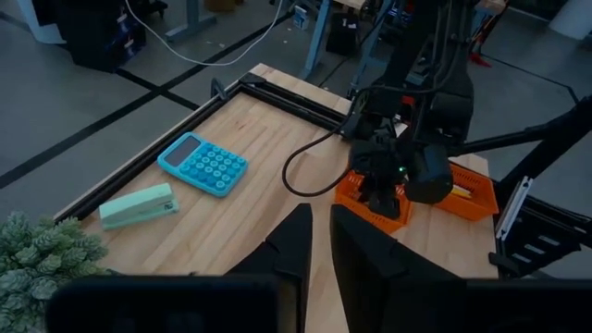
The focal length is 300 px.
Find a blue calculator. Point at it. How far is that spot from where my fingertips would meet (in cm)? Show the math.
Where the fingertips would meet: pixel (325, 221), depth ≈ 11.0 cm
Blue calculator: pixel (210, 167), depth ≈ 59.6 cm
Forward = object depth − fingertip depth = 59.6 − 11.0 = 48.6 cm
Right of the fingertips ≈ -18.4 cm
Down from the fingertips ≈ -2.2 cm
Straight-line distance = √(forward² + right² + down²) = √(48.6² + (-18.4)² + (-2.2)²) = 52.0 cm
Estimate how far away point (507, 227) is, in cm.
66.8
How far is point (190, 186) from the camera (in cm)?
58.4
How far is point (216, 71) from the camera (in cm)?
247.7
